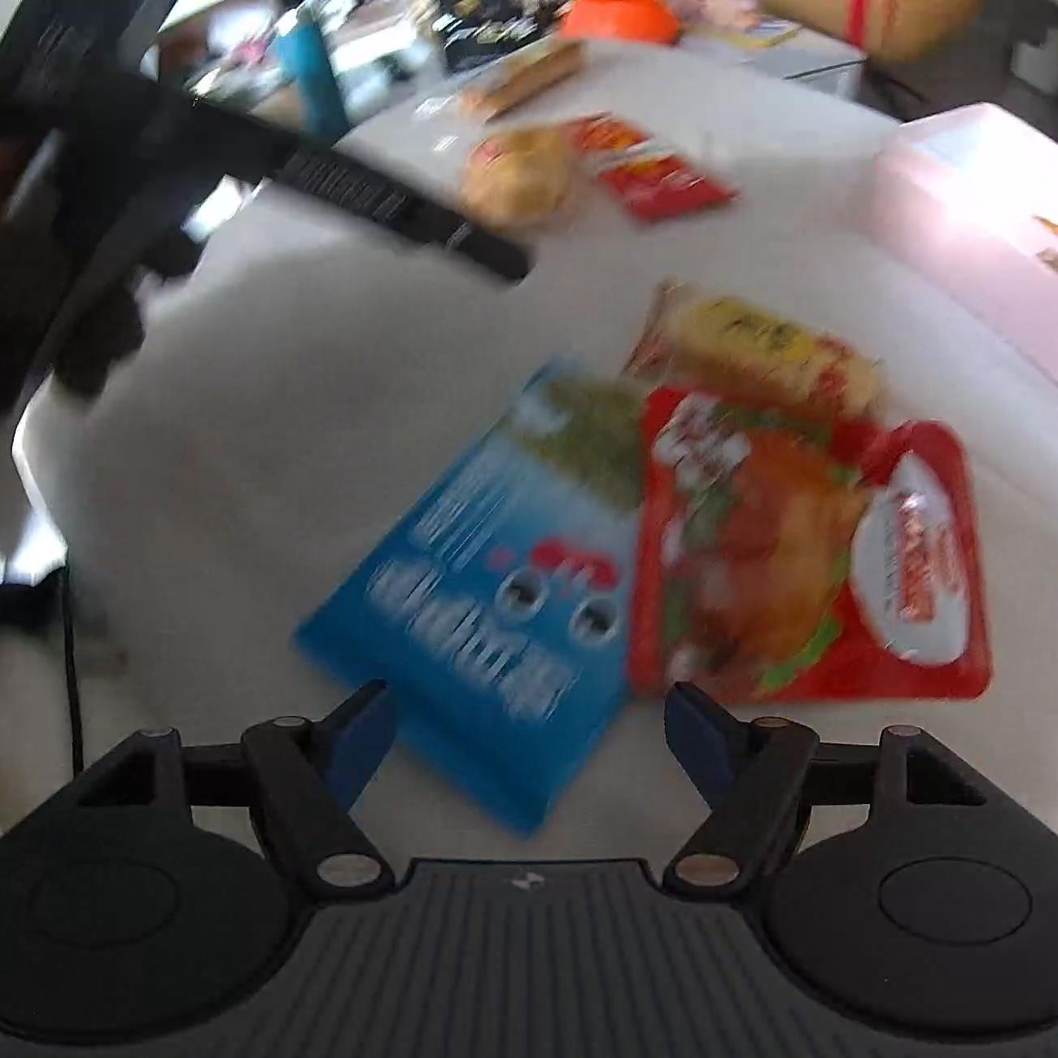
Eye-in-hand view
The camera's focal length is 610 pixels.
(1) Does the blue seaweed pack span more than 8.3 cm in width? Reply YES or NO.
Solution: YES
(2) From the red chicken pouch located at column 804, row 562 to the blue seaweed pack located at column 487, row 603: what is the 3D move in camera-relative left/right, up/down and forward/back?
Solution: 9.4 cm to the left, 1.2 cm down, 1.2 cm forward
